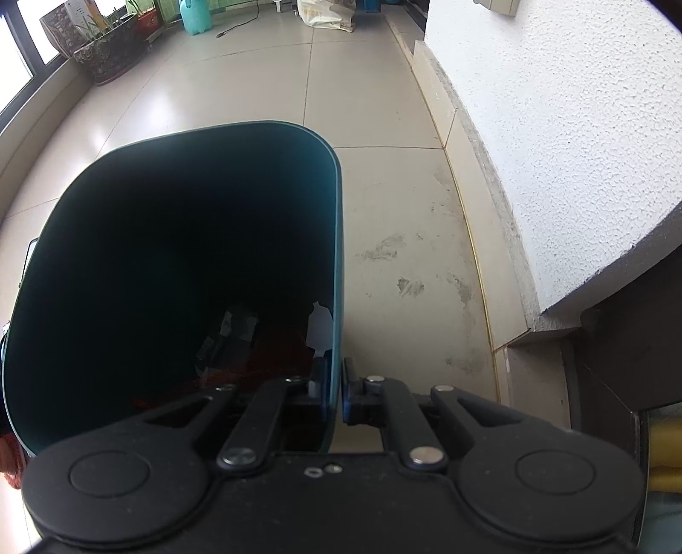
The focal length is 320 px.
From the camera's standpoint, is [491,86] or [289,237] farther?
[491,86]

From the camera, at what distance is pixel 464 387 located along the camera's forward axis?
15.14 inches

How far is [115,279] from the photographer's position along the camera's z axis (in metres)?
0.22

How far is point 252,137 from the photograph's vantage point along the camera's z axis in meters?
0.17

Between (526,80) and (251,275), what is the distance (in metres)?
0.40

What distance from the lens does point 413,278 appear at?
0.45 metres

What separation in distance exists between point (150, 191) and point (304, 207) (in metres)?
0.12

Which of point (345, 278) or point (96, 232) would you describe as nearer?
point (96, 232)

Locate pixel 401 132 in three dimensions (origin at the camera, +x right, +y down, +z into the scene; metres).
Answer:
(0.122, -0.318, 0.590)

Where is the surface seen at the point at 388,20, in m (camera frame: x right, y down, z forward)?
(0.178, -1.020, 0.885)

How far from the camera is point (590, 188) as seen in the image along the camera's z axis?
21.7 cm

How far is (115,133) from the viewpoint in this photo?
0.66 meters

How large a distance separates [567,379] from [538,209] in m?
0.23

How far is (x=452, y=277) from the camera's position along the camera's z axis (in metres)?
0.45

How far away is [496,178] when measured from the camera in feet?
1.32

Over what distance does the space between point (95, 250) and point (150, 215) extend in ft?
0.18

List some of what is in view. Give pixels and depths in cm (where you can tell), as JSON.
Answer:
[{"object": "teal trash bin", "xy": [337, 256]}, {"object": "white textured wall", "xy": [576, 149], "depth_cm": 22.7}]

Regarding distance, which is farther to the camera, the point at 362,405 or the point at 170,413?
the point at 362,405
